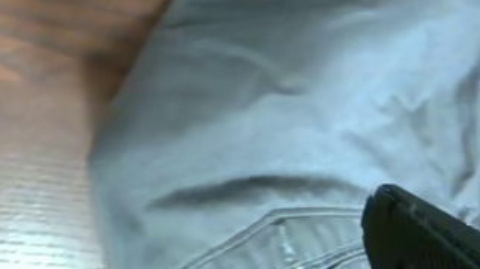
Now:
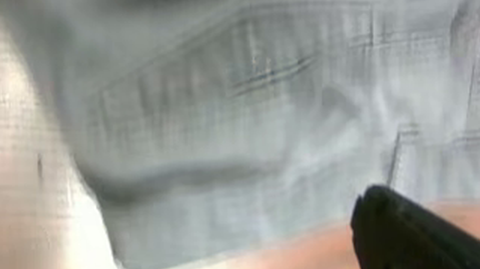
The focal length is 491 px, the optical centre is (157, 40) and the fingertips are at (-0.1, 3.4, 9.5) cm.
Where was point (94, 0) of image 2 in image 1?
[159, 203]
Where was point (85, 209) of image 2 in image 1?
out of view
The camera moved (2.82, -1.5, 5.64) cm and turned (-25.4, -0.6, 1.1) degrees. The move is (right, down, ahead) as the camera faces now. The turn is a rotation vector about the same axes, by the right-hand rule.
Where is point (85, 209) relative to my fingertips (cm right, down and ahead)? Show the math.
Same point in image 1: out of view, so can't triangulate
Estimated depth ≈ 23.7 cm
Right of the camera = (x − centre x) × depth / focal length = (85 − 157) × 23.7 / 491 = -3.5 cm
Down from the camera = (y − centre y) × depth / focal length = (209 − 40) × 23.7 / 491 = 8.2 cm
Offset = (right, down, depth) − fingertips = (-3.5, 8.2, 23.7) − (-0.1, 3.4, 9.5) = (-3.4, 4.8, 14.2) cm
Would closing now pinch that exact spot? no
